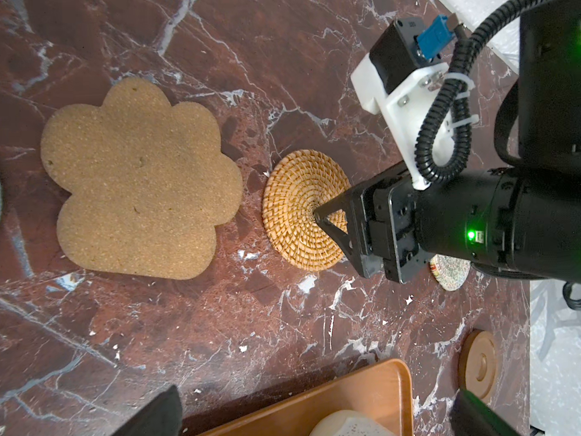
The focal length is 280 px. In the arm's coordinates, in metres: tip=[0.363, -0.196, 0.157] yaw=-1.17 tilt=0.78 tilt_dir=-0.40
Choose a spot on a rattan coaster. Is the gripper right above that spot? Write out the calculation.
Rattan coaster: pixel (306, 180)
Going straight down, the gripper lands at: (198, 326)
Error right in the image ≈ 0.090 m
Error up in the image ≈ 0.116 m
Image right, in the arm's axes = (cos(yaw), sin(yaw)) = (cos(-1.17), sin(-1.17)) = (0.390, -0.921)
Image up, in the arm's axes = (-sin(yaw), cos(yaw)) = (0.921, 0.390)
Move = error right × image right + error up × image up = 0.090 × (0.390, -0.921) + 0.116 × (0.921, 0.390) = (0.142, -0.038) m
Target = tip + move = (0.363, -0.196) + (0.142, -0.038) = (0.505, -0.234) m
Distance to move = √(0.142² + (-0.038)²) = 0.147 m
Lined up (within 0.02 m)? 0.147 ≥ 0.02, so no
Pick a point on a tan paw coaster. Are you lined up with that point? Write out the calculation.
Tan paw coaster: pixel (136, 159)
Going straight down, the gripper lands at: (198, 326)
Error right in the image ≈ -0.043 m
Error up in the image ≈ 0.109 m
Image right, in the arm's axes = (cos(yaw), sin(yaw)) = (cos(-1.17), sin(-1.17)) = (0.390, -0.921)
Image up, in the arm's axes = (-sin(yaw), cos(yaw)) = (0.921, 0.390)
Move = error right × image right + error up × image up = -0.043 × (0.390, -0.921) + 0.109 × (0.921, 0.390) = (0.084, 0.082) m
Target = tip + move = (0.363, -0.196) + (0.084, 0.082) = (0.447, -0.114) m
Distance to move = √(0.084² + 0.082²) = 0.117 m
Lined up (within 0.02 m)? 0.117 ≥ 0.02, so no
